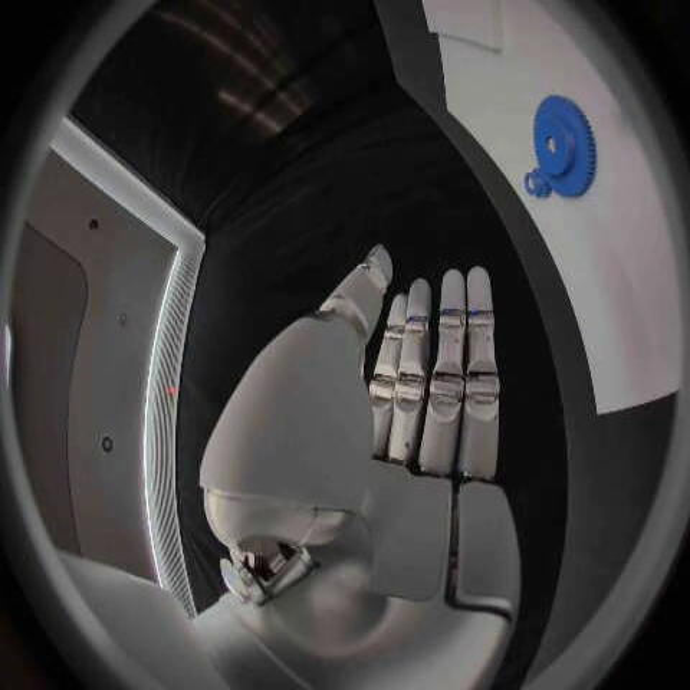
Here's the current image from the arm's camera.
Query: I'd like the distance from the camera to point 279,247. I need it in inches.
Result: 36 inches, roughly.
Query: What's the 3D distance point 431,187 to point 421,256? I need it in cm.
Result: Somewhere around 29 centimetres.
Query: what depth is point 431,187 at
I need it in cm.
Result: It's about 65 centimetres away.
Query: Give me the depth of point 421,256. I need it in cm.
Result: Approximately 61 centimetres.
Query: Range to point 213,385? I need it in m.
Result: Depth: 0.90 metres.
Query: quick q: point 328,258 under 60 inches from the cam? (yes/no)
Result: Yes.
